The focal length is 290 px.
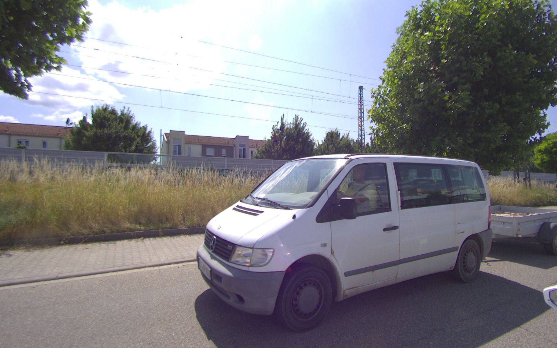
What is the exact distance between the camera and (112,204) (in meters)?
7.29

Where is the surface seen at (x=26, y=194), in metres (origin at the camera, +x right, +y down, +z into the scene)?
(-6.30, 0.43, 7.09)

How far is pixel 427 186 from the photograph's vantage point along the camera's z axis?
12.7 feet

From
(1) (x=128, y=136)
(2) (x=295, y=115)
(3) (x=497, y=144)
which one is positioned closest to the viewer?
(3) (x=497, y=144)

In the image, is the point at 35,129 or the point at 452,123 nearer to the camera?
the point at 452,123

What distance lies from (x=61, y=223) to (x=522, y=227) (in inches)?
399

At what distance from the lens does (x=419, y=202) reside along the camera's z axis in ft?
13.1

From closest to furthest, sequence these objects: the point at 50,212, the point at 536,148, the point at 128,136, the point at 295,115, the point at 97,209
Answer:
1. the point at 50,212
2. the point at 97,209
3. the point at 536,148
4. the point at 128,136
5. the point at 295,115

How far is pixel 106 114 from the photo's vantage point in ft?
85.0

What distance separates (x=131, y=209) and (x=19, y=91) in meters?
3.43

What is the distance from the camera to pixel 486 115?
37.1ft

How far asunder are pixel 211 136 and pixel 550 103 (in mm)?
48272

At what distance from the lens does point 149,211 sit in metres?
7.64

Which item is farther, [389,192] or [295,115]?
[295,115]

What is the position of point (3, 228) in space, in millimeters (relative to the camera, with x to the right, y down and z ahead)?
(-5672, 1023, 5848)

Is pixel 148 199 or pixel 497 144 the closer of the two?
pixel 148 199

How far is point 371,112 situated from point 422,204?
11335mm

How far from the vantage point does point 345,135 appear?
124ft

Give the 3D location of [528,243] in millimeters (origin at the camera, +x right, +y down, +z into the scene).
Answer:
(5893, 1533, 6792)

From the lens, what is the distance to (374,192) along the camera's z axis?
340cm

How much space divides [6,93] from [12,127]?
147 ft

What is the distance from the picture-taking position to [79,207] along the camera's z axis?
698 cm

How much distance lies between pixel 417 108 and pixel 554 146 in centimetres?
1794
